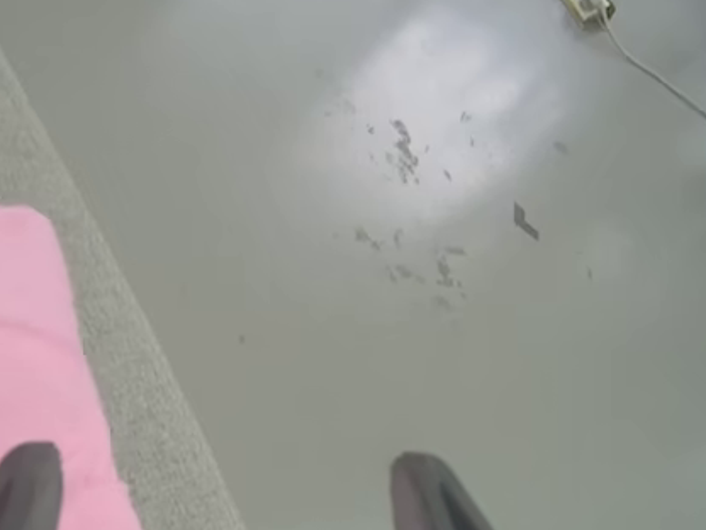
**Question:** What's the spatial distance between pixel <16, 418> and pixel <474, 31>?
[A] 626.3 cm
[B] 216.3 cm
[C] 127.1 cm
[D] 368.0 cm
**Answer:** C

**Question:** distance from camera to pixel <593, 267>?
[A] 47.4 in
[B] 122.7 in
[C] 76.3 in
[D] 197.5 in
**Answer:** A

